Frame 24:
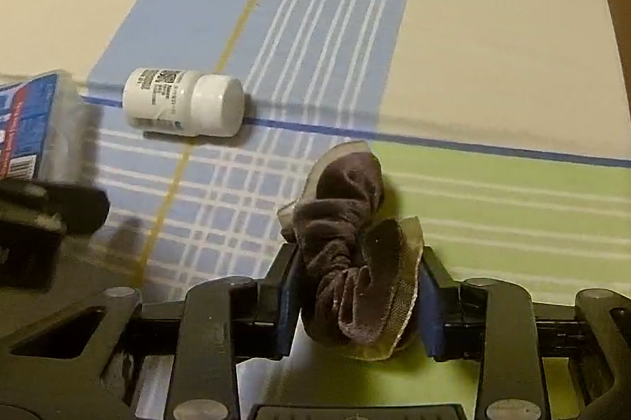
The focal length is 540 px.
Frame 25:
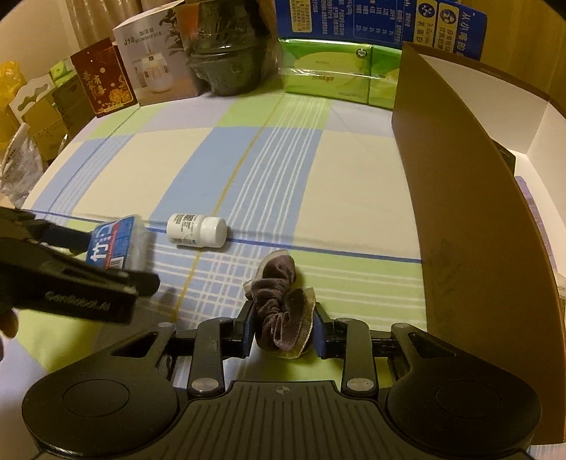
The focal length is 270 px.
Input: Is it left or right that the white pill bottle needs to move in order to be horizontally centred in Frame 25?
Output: Right.
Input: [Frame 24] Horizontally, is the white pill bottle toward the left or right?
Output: Left.
